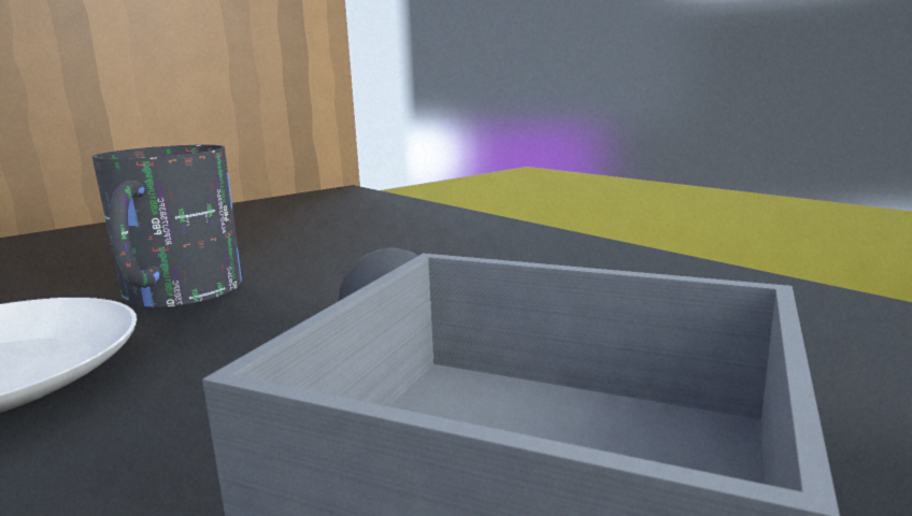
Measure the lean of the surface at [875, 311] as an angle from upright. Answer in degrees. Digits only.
90
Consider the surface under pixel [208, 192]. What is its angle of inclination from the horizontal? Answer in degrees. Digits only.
89
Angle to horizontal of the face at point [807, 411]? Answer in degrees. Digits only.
0
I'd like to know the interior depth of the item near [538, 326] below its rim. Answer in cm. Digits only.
5.6
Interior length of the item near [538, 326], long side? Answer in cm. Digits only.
14.8
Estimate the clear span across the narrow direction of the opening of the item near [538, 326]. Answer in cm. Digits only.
12.9
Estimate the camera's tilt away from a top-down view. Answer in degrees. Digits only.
74
